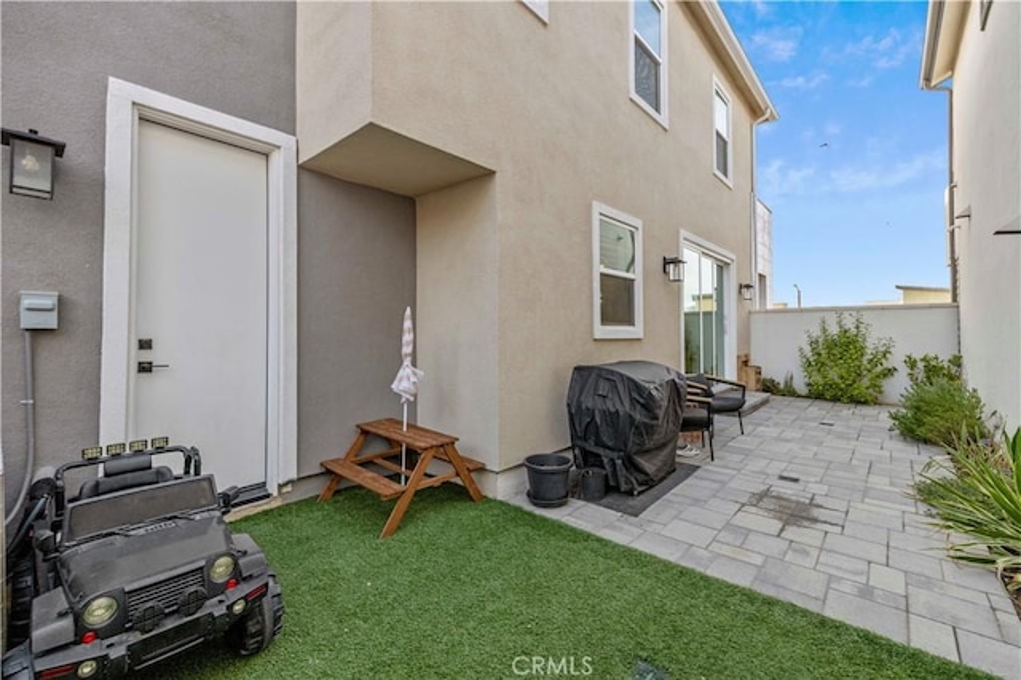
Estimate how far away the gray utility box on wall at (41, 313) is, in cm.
252.1
